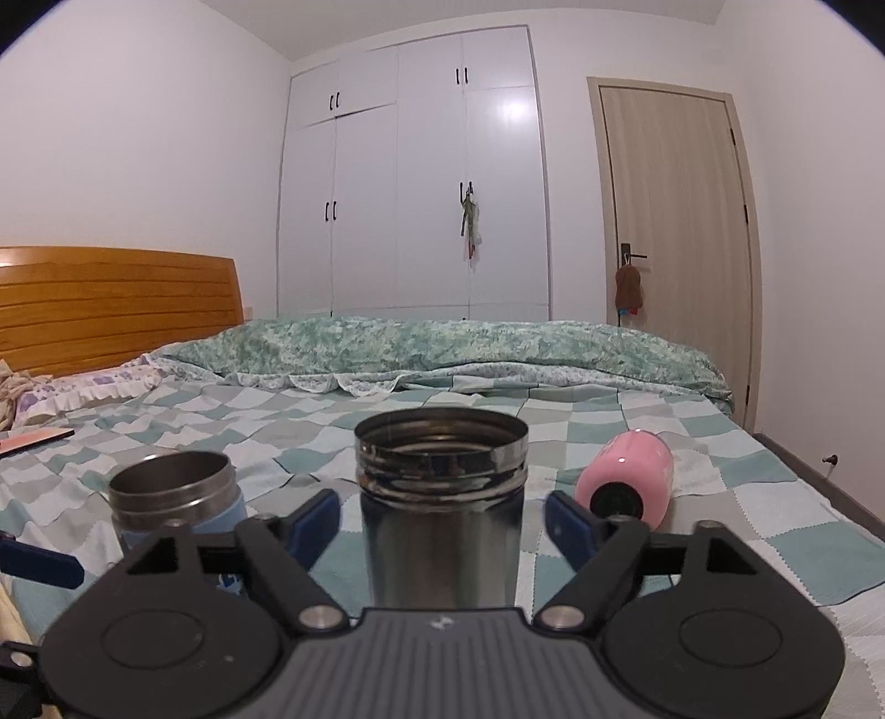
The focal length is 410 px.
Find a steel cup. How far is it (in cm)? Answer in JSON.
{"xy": [440, 506], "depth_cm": 12.5}
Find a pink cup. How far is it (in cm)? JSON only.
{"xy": [627, 479], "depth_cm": 30.0}
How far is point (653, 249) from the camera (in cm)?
186.3
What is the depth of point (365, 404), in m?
0.861
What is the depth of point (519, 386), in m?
0.914
